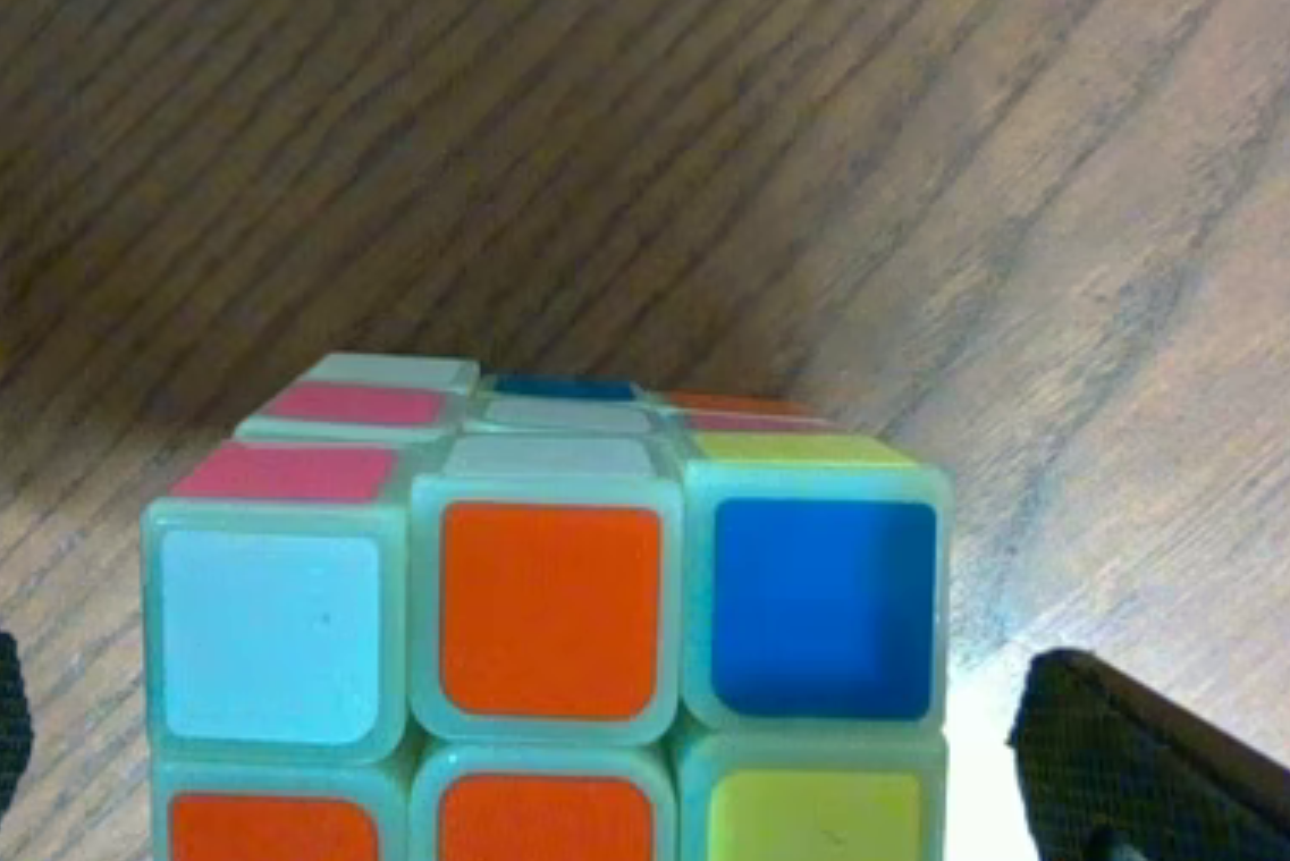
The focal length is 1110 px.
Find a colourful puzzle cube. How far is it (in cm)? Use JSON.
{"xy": [811, 815], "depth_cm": 7.5}
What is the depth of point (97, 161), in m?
0.130
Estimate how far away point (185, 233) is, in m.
0.130
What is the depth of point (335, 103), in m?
0.128
